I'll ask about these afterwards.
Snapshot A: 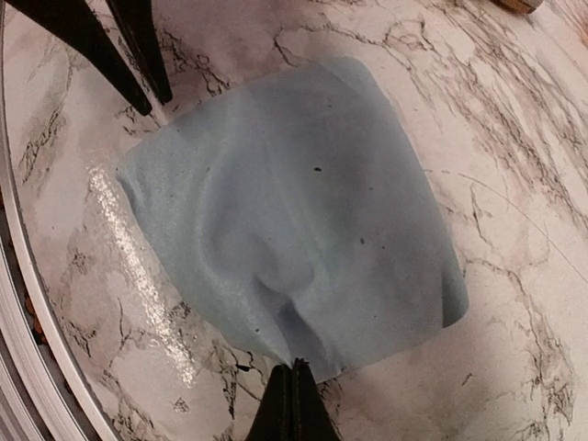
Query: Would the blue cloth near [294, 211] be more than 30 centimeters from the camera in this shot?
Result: No
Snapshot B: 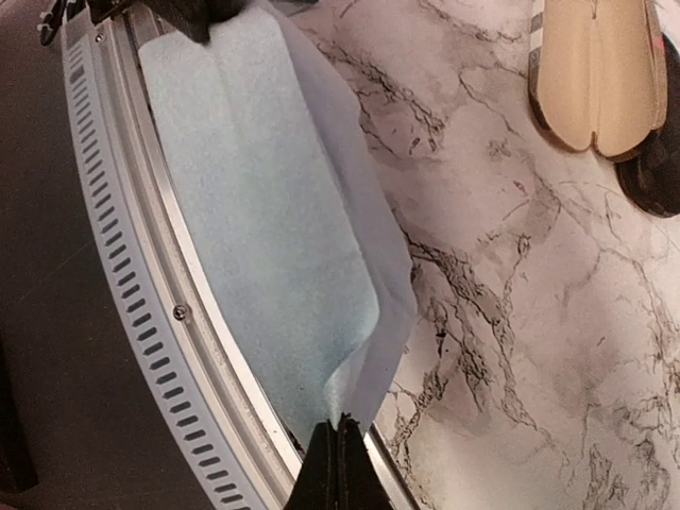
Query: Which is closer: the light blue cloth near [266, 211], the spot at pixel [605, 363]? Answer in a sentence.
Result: Measured from the camera, the closer of the light blue cloth near [266, 211] and the spot at pixel [605, 363] is the light blue cloth near [266, 211].
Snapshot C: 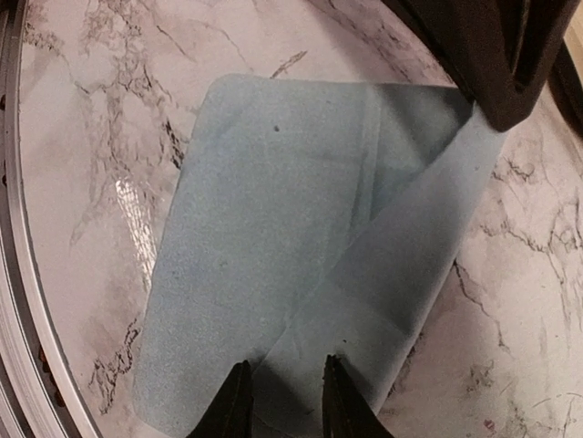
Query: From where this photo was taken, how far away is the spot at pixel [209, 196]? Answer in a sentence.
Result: The estimated depth of the spot at pixel [209, 196] from the camera is 10.5 centimeters.
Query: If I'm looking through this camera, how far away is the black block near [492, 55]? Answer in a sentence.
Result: The z-distance from the camera to the black block near [492, 55] is 4.7 centimeters.
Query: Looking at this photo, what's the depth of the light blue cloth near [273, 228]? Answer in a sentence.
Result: From the viewpoint of this photo, the light blue cloth near [273, 228] is 10.5 centimeters away.
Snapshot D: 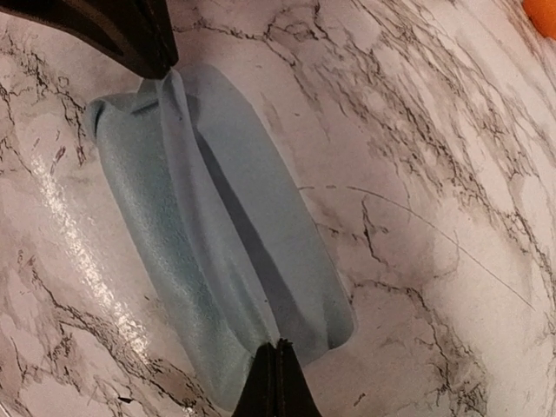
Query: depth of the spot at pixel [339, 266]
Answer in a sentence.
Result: As far as I can tell, the spot at pixel [339, 266] is 12.4 centimeters from the camera.
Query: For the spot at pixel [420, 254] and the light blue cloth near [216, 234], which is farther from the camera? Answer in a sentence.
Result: In this photo, of the spot at pixel [420, 254] and the light blue cloth near [216, 234], the more distant one is the spot at pixel [420, 254].
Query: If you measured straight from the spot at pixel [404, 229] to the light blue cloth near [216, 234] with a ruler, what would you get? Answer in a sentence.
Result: distance from the spot at pixel [404, 229] to the light blue cloth near [216, 234] is roughly 8.7 centimeters
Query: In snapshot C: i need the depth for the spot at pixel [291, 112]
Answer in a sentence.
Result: The range from the camera to the spot at pixel [291, 112] is 11.3 centimeters.
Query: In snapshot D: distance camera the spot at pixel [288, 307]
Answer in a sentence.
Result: The camera is separated from the spot at pixel [288, 307] by 11.5 centimeters.
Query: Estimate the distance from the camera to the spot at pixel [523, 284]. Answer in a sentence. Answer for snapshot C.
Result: From the lens, the spot at pixel [523, 284] is about 10.8 centimeters away.
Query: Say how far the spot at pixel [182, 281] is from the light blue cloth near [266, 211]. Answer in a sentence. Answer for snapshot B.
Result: The real-world distance between the spot at pixel [182, 281] and the light blue cloth near [266, 211] is approximately 17.0 centimeters.
